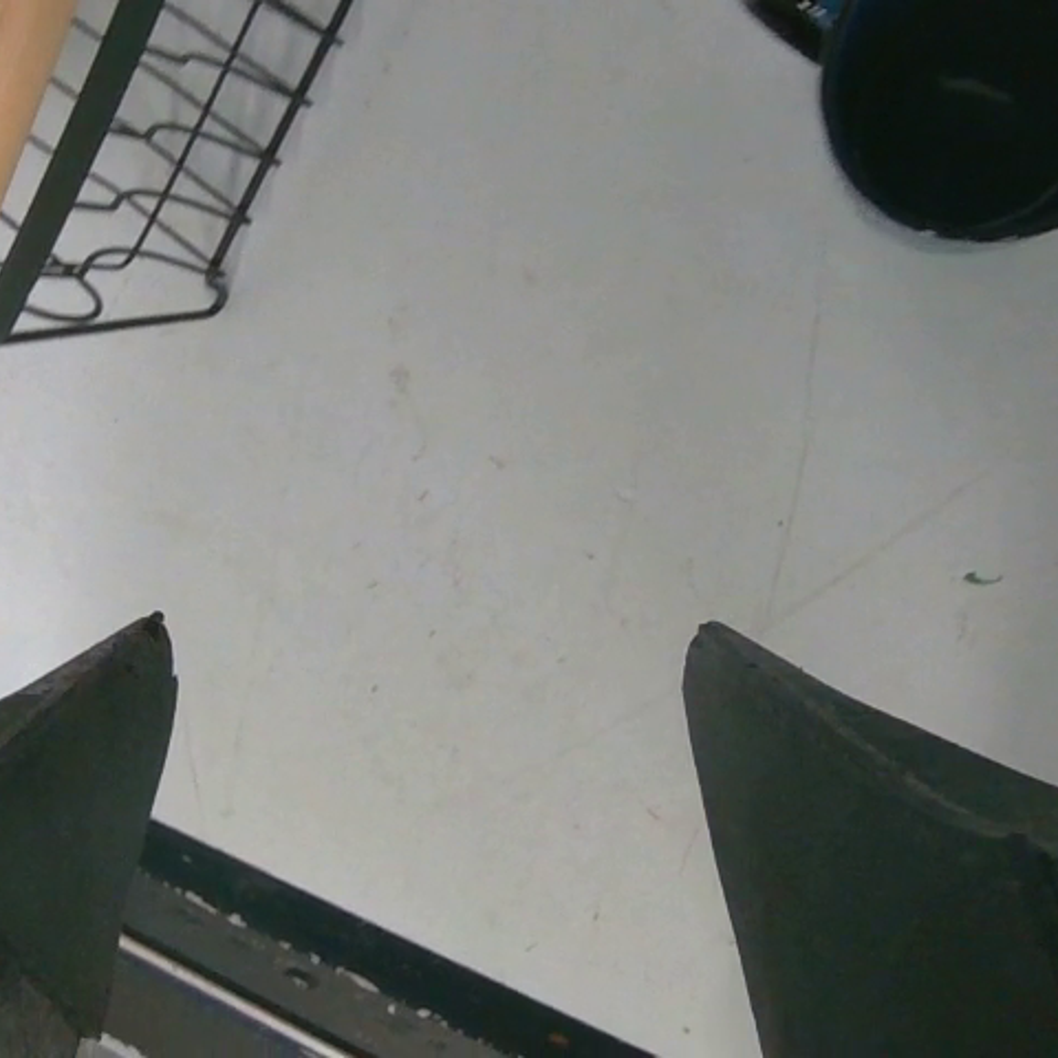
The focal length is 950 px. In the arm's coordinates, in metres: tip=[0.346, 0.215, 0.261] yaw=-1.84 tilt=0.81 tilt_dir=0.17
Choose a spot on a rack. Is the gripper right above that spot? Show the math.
Rack: at (186, 76)
Where the gripper would land: (683, 471)
Gap right in the image ~ -0.222 m
Gap up in the image ~ 0.166 m
Image right, in the arm's axes = (cos(yaw), sin(yaw)) = (cos(-1.84), sin(-1.84)) = (-0.266, -0.964)
Image up, in the arm's axes = (-sin(yaw), cos(yaw)) = (0.964, -0.266)
Move = gap right * image right + gap up * image up = -0.222 * (-0.266, -0.964) + 0.166 * (0.964, -0.266) = (0.219, 0.170) m
Goal = tip + move = (0.346, 0.215) + (0.219, 0.170) = (0.565, 0.385) m
Length of the move = sqrt(0.219**2 + 0.170**2) = 0.277 m
Lined up (within 0.02 m)? 0.277 >= 0.02, so no
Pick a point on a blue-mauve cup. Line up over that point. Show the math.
Blue-mauve cup: at (1003, 104)
Where the gripper would land: (683, 471)
Gap right in the image ~ 0.099 m
Gap up in the image ~ 0.128 m
Image right, in the arm's axes = (cos(yaw), sin(yaw)) = (cos(-1.84), sin(-1.84)) = (-0.266, -0.964)
Image up, in the arm's axes = (-sin(yaw), cos(yaw)) = (0.964, -0.266)
Move = gap right * image right + gap up * image up = 0.099 * (-0.266, -0.964) + 0.128 * (0.964, -0.266) = (0.097, -0.129) m
Goal = tip + move = (0.346, 0.215) + (0.097, -0.129) = (0.443, 0.086) m
Length of the move = sqrt(0.097**2 + (-0.129)**2) = 0.161 m
Lined up before moving (within 0.02 m)? 0.161 >= 0.02, so no
